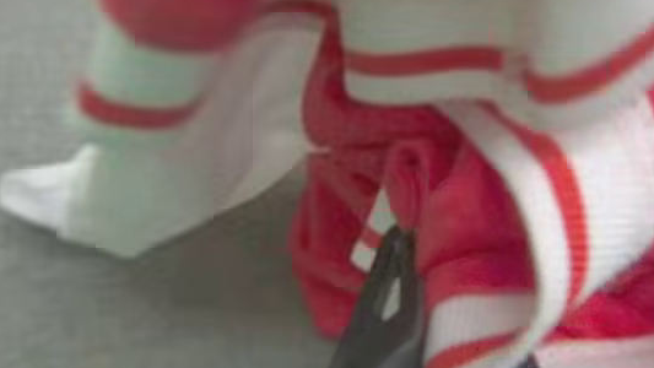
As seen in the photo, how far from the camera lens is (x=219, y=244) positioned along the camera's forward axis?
0.578 feet

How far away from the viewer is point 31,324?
0.501 ft

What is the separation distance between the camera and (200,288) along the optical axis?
166mm

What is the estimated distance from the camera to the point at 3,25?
0.754 ft

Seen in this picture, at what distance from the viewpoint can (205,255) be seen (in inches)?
6.81

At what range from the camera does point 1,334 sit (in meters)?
0.150
